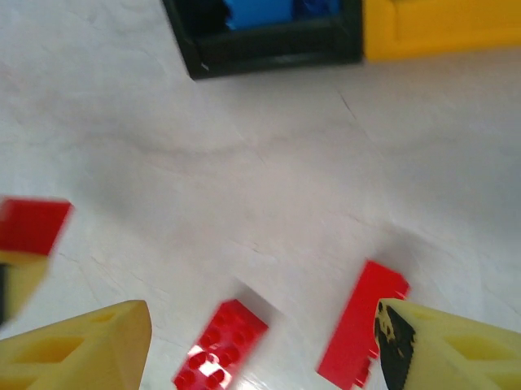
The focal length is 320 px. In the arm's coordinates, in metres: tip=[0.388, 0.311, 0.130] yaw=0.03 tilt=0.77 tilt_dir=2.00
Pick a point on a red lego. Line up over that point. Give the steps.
Red lego: pixel (234, 331)
Spot straight below the gripper: (326, 292)
Offset right in the picture: about -0.054 m
Offset up in the picture: about -0.022 m
Picture right, in the arm's axes = (cos(yaw), sin(yaw)) = (cos(0.03), sin(0.03)) = (1.000, 0.030)
Picture up, in the arm's axes = (-sin(yaw), cos(yaw)) = (-0.030, 1.000)
Move = offset right * picture right + offset up * picture up = -0.054 * (1.000, 0.030) + (-0.022) * (-0.030, 1.000) = (-0.053, -0.024) m
Target = tip + move = (0.388, 0.311) + (-0.053, -0.024) = (0.335, 0.287) m
Length of the move = sqrt((-0.053)^2 + (-0.024)^2) = 0.058 m
Lined up before the move (within 0.02 m)? 0.058 >= 0.02, so no
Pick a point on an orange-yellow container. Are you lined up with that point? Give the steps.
Orange-yellow container: pixel (402, 28)
Spot straight below the gripper: (326, 292)
Offset right in the picture: about 0.055 m
Offset up in the picture: about 0.133 m
Picture right, in the arm's axes = (cos(yaw), sin(yaw)) = (cos(0.03), sin(0.03)) = (1.000, 0.030)
Picture up, in the arm's axes = (-sin(yaw), cos(yaw)) = (-0.030, 1.000)
Move = offset right * picture right + offset up * picture up = 0.055 * (1.000, 0.030) + 0.133 * (-0.030, 1.000) = (0.051, 0.135) m
Target = tip + move = (0.388, 0.311) + (0.051, 0.135) = (0.439, 0.446) m
Length of the move = sqrt(0.051^2 + 0.135^2) = 0.144 m
Lined up (within 0.02 m)? 0.144 >= 0.02, so no
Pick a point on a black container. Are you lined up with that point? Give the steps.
Black container: pixel (214, 50)
Spot straight below the gripper: (326, 292)
Offset right in the picture: about -0.056 m
Offset up in the picture: about 0.155 m
Picture right, in the arm's axes = (cos(yaw), sin(yaw)) = (cos(0.03), sin(0.03)) = (1.000, 0.030)
Picture up, in the arm's axes = (-sin(yaw), cos(yaw)) = (-0.030, 1.000)
Move = offset right * picture right + offset up * picture up = -0.056 * (1.000, 0.030) + 0.155 * (-0.030, 1.000) = (-0.061, 0.153) m
Target = tip + move = (0.388, 0.311) + (-0.061, 0.153) = (0.327, 0.464) m
Length of the move = sqrt((-0.061)^2 + 0.153^2) = 0.165 m
Lined up (within 0.02 m)? 0.165 >= 0.02, so no
